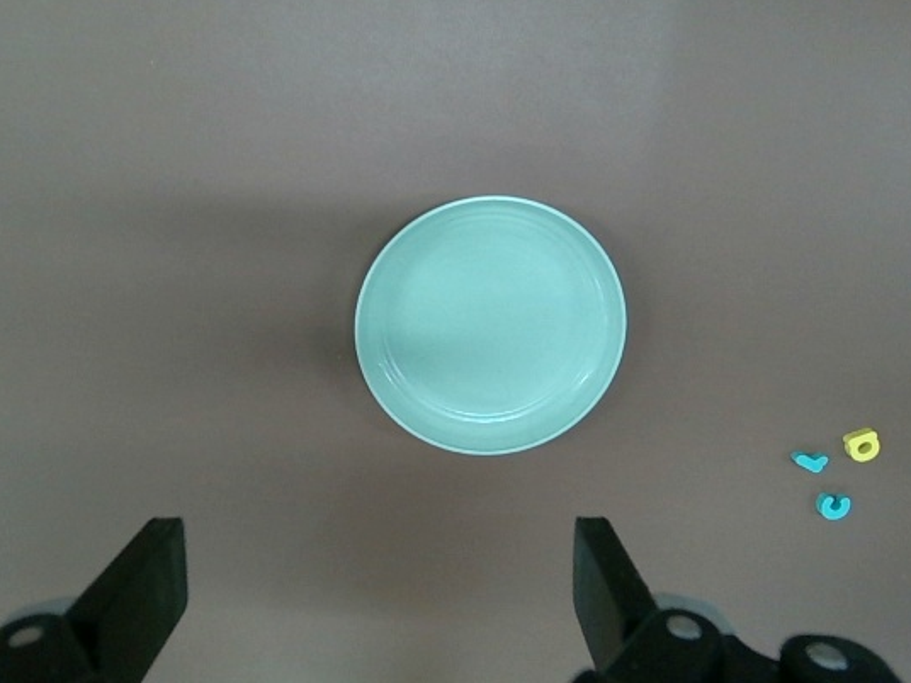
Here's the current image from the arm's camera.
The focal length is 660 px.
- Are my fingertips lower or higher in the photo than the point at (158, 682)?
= Higher.
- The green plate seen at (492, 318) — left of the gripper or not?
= No.
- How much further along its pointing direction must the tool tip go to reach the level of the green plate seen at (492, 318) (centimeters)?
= 33
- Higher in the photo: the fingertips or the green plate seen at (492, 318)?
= The green plate seen at (492, 318).
